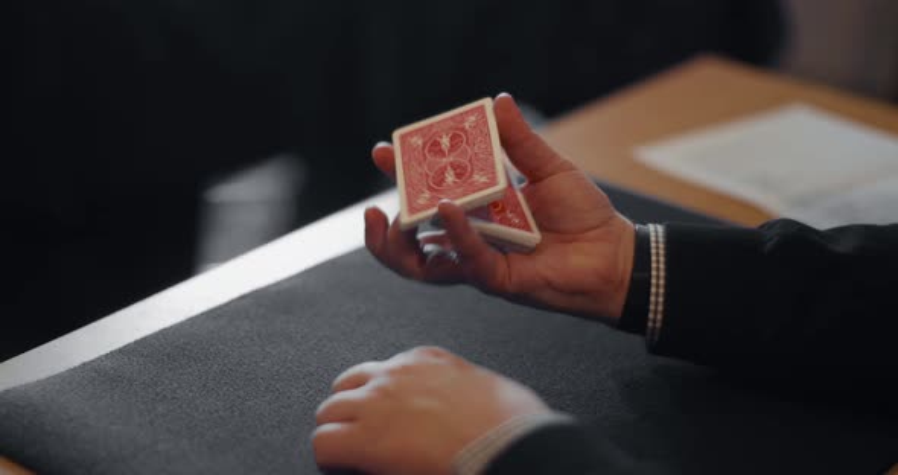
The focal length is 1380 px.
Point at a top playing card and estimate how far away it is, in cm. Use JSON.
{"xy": [449, 162], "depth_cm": 82.6}
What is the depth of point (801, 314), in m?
0.795
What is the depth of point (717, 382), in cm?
80.9
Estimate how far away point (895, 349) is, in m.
0.792
